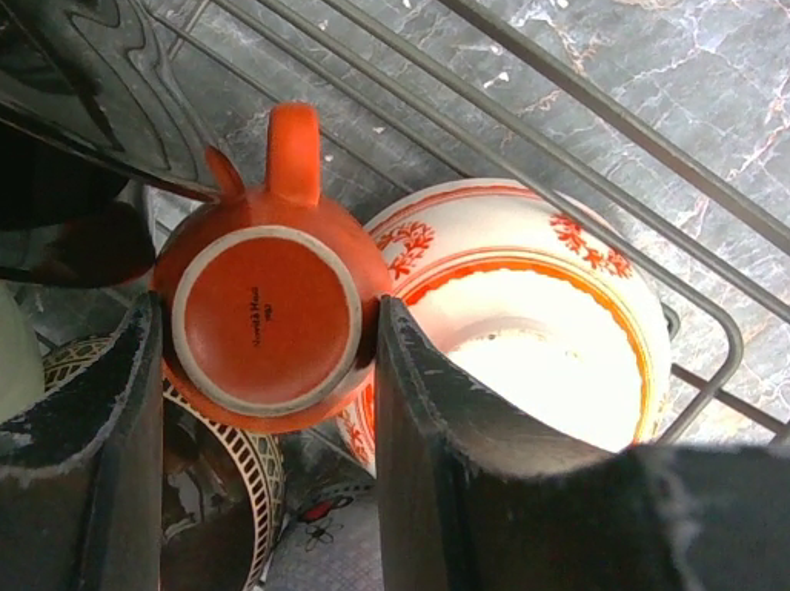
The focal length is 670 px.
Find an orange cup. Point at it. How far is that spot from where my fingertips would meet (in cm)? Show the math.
Where the fingertips would meet: at (290, 314), depth ≈ 14.9 cm
Orange cup: at (272, 281), depth ≈ 13.2 cm
Forward = object depth − fingertip depth = 13.2 − 14.9 = -1.7 cm
Right of the fingertips ≈ -0.3 cm
Down from the fingertips ≈ -0.9 cm
Distance = √(forward² + right² + down²) = √((-1.7)² + (-0.3)² + (-0.9)²) = 1.9 cm
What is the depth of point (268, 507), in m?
0.21
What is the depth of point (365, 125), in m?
0.24
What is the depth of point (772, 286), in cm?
23.5
